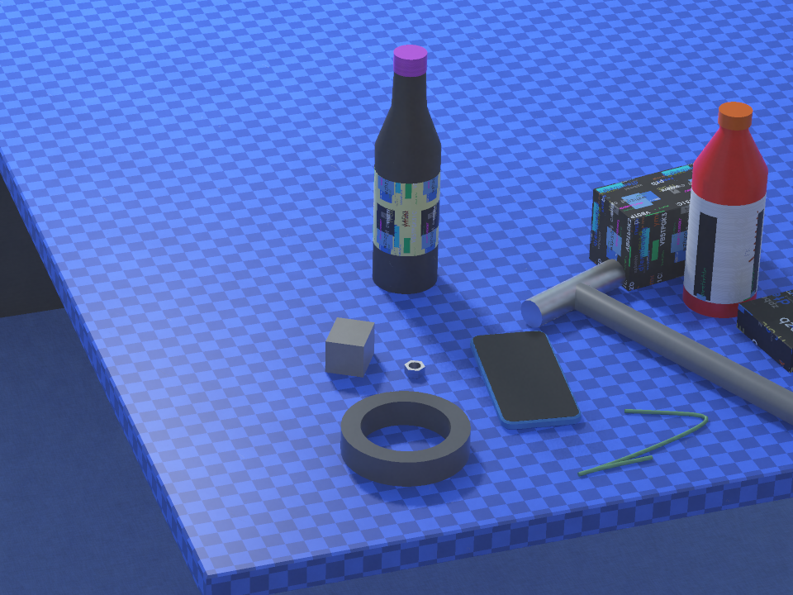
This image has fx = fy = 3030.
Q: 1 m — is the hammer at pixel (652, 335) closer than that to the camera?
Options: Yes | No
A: No
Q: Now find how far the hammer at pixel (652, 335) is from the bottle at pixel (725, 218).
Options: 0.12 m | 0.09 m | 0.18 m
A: 0.12 m
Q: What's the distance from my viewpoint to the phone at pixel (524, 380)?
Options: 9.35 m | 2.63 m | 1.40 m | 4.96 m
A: 2.63 m
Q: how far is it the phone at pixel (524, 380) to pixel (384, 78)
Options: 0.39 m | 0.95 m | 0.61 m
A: 0.61 m
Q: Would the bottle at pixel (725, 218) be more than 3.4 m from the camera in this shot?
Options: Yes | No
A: No
